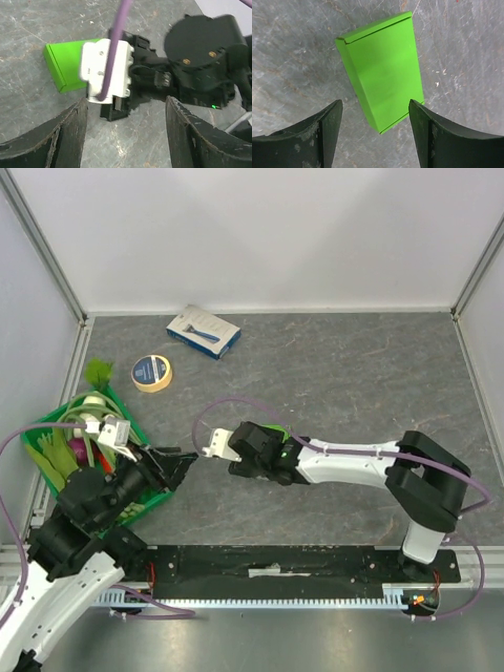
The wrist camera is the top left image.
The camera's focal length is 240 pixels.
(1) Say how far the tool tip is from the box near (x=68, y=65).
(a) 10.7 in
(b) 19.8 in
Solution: a
